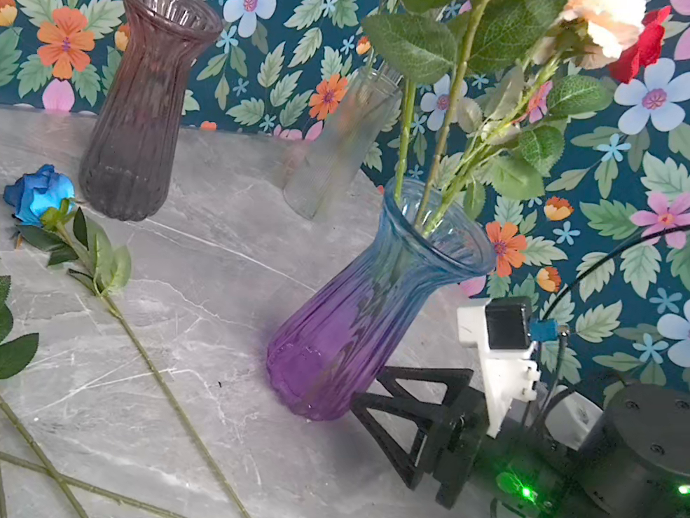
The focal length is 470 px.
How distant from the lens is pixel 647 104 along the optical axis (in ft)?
2.479

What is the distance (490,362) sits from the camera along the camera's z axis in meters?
0.361

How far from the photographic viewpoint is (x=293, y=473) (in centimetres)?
41.7

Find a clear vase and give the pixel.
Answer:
(342,153)

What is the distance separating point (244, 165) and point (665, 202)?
1.920ft

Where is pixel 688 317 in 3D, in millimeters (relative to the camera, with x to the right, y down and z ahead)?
(444, 79, 737)

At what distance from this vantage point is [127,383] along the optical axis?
378 millimetres

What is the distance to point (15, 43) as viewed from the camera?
0.521m

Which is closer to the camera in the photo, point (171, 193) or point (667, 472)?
point (667, 472)

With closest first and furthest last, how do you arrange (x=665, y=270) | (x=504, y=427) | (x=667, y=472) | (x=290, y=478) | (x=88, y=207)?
(x=667, y=472) < (x=504, y=427) < (x=290, y=478) < (x=88, y=207) < (x=665, y=270)

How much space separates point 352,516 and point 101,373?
0.257 meters

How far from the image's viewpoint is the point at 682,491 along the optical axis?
29.1 cm

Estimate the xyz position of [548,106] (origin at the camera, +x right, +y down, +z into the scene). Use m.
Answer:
(0.143, -0.103, 0.398)

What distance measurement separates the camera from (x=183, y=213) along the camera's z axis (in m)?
0.577

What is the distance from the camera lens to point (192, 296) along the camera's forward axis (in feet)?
1.609

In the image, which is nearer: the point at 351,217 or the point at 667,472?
the point at 667,472

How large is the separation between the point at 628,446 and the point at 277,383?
28.0 cm

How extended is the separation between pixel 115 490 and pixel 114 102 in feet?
1.128
